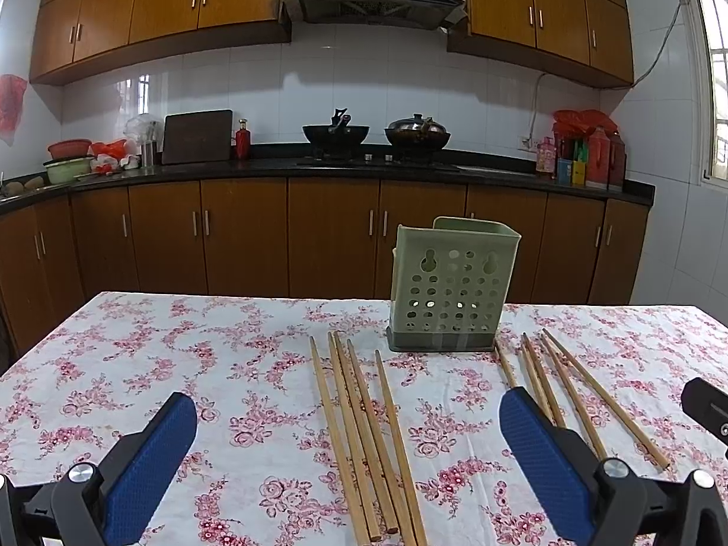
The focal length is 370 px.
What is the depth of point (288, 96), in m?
1.789
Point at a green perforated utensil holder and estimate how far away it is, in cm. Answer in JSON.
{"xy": [453, 268], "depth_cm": 36.7}
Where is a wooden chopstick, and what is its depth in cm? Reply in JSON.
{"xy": [351, 493], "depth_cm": 22.3}
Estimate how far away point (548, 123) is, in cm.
184.5
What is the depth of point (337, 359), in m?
0.382
